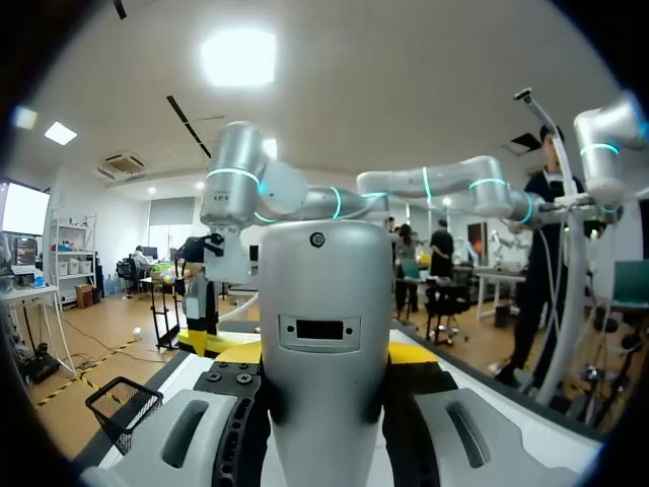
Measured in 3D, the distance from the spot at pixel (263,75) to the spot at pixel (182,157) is two hundred thirty-seven centimetres.
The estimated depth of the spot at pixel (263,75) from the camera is one hundred thirty-seven centimetres.
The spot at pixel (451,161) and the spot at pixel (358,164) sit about one hundred seventy-two centimetres from each other.
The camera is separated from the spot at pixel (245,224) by thirty-three centimetres.
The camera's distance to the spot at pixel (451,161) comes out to three hundred ten centimetres.
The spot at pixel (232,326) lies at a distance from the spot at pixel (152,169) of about four hundred twenty-seven centimetres.
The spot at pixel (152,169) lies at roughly two hundred ninety centimetres from the camera.
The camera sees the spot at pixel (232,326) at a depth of sixty-four centimetres.
